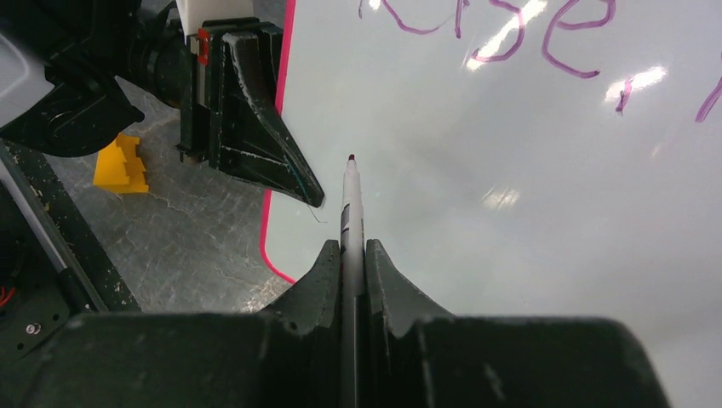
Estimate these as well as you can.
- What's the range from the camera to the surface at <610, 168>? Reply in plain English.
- The depth of the surface at <610, 168> is 179 millimetres.
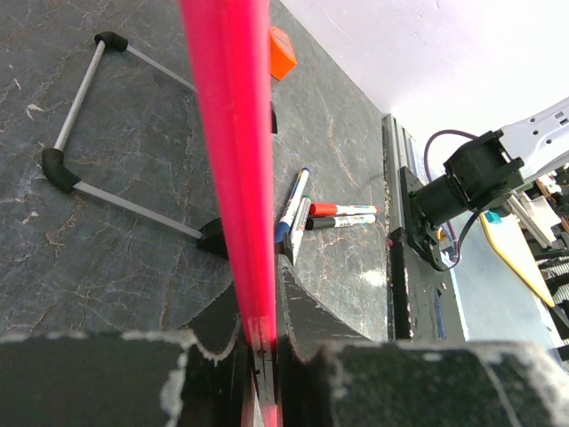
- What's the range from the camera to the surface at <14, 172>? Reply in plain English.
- The depth of the surface at <14, 172> is 191 millimetres.
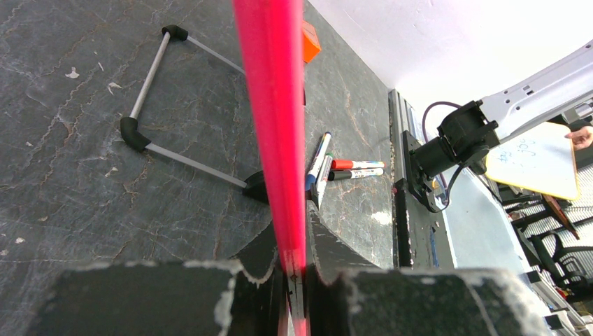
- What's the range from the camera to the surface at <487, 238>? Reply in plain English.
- The depth of the surface at <487, 238> is 690 millimetres.
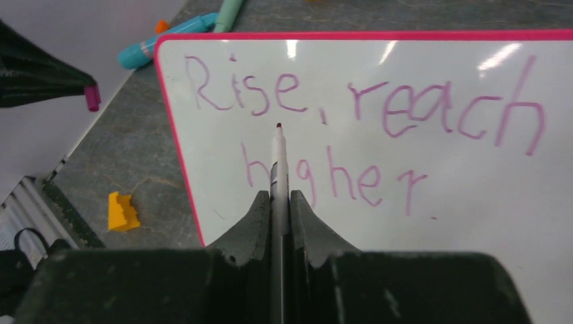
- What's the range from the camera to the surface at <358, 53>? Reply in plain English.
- The depth of the surface at <358, 53> is 212 millimetres.
